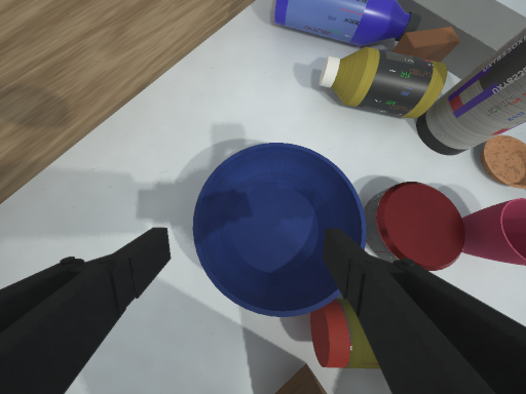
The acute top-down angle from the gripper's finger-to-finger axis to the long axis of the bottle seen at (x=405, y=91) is 11 deg.
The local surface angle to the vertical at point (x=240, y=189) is 35 deg.
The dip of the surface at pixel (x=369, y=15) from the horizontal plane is 58 deg.
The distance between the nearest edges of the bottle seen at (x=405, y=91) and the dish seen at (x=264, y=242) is 0.096 m.
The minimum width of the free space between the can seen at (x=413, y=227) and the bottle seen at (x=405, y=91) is 0.089 m.
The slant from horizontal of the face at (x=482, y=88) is 90 deg.
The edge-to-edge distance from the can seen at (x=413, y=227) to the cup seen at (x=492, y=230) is 0.008 m.
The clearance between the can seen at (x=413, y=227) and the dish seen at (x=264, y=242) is 0.024 m.
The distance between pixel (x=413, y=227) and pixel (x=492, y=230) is 0.061 m.
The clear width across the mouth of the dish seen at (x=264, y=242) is 0.138 m.
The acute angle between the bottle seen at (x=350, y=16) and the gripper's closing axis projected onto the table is 15 deg.
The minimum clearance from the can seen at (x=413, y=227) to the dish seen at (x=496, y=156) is 0.093 m.
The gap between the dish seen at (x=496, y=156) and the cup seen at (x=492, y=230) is 0.058 m.
